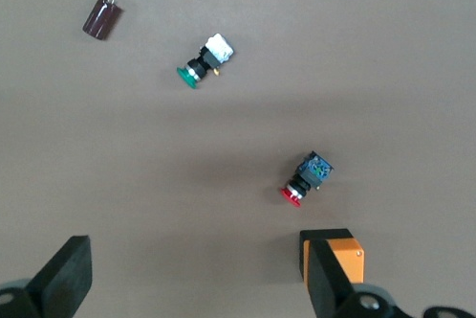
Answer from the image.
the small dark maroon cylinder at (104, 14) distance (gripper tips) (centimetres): 40.4
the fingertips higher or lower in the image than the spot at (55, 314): higher
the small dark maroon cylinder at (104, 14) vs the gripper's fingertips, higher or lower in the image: higher
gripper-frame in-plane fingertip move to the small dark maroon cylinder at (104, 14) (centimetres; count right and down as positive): (-14.8, -14.9)
